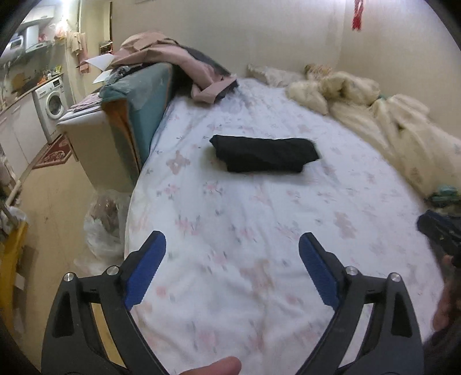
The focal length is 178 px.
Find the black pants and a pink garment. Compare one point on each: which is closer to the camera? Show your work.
Black pants: pixel (263, 154), depth ~ 44.0 cm
Pink garment: pixel (193, 66), depth ~ 67.4 cm
Comparison: 44.0 < 67.4
Closer: black pants
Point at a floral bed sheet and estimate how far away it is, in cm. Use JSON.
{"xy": [259, 231], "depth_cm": 32.9}
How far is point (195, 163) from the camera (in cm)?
44.7
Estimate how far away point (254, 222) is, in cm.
34.3
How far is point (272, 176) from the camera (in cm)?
44.7
